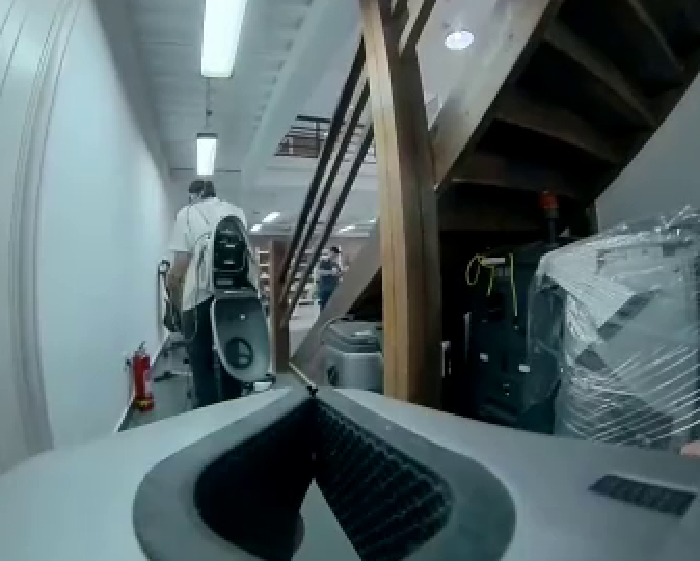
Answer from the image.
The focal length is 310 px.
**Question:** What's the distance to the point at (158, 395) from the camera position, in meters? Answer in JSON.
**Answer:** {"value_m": 2.58}

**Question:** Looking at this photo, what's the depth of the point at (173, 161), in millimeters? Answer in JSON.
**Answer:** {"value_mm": 4014}

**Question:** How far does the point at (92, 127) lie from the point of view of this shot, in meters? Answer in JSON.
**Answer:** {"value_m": 1.30}

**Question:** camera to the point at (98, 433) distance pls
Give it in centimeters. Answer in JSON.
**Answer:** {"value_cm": 140}

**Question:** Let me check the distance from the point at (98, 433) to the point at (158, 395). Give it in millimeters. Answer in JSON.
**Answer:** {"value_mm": 1244}

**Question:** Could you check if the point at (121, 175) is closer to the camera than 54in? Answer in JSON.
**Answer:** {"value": false}

